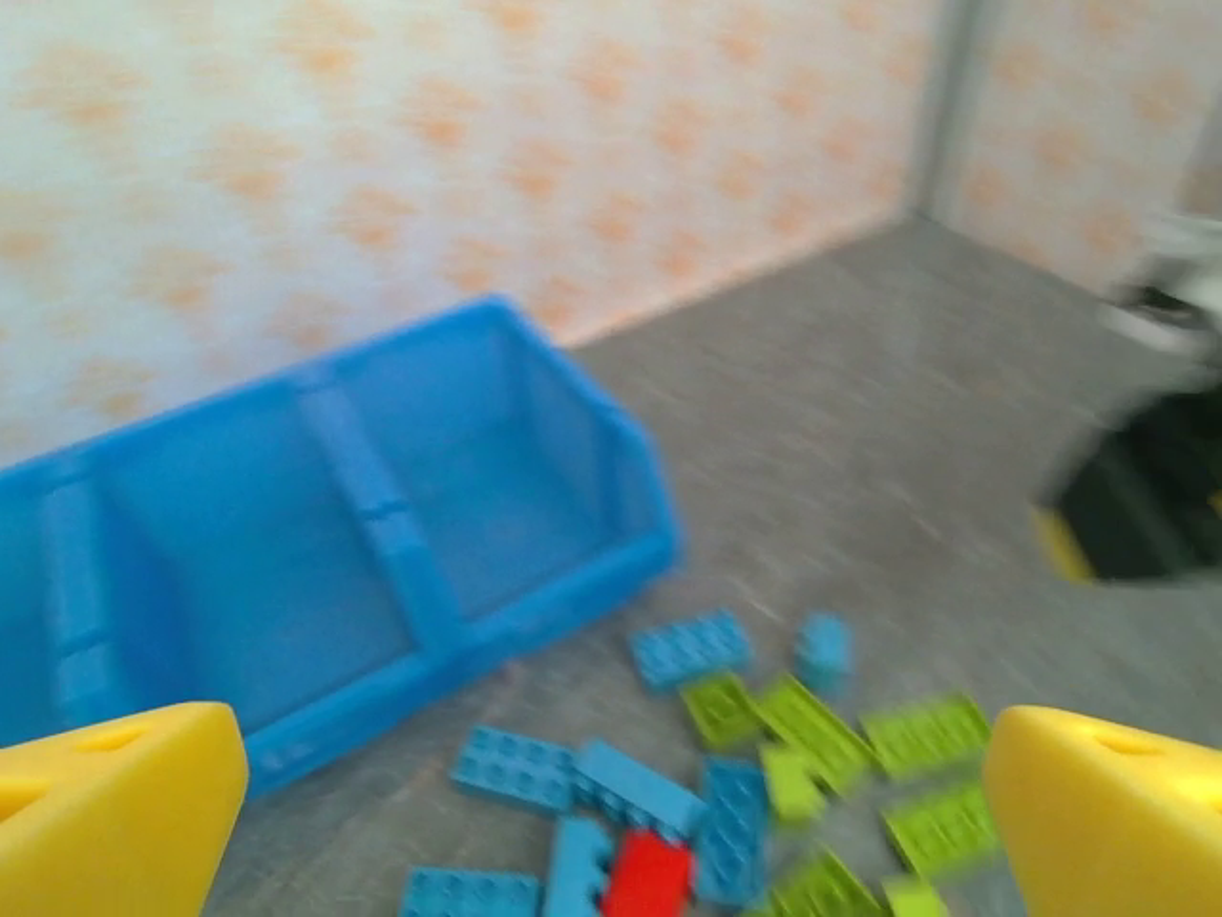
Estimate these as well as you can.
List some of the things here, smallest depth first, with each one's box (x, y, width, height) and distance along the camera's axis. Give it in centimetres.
1. red toy brick: [601, 829, 92, 88], 34.0 cm
2. blue toy brick: [542, 816, 73, 101], 34.8 cm
3. blue toy brick: [695, 757, 74, 150], 36.2 cm
4. green toy brick: [760, 745, 65, 76], 36.2 cm
5. green toy brick: [882, 781, 119, 98], 36.6 cm
6. blue toy brick: [575, 739, 130, 102], 37.3 cm
7. blue toy brick: [451, 726, 122, 88], 39.3 cm
8. green toy brick: [754, 674, 119, 119], 39.7 cm
9. green toy brick: [861, 693, 128, 86], 39.9 cm
10. green toy brick: [682, 672, 80, 79], 41.2 cm
11. blue toy brick: [796, 613, 57, 86], 41.7 cm
12. blue toy brick: [630, 609, 120, 83], 43.6 cm
13. blue plastic bin: [0, 298, 678, 497], 53.2 cm

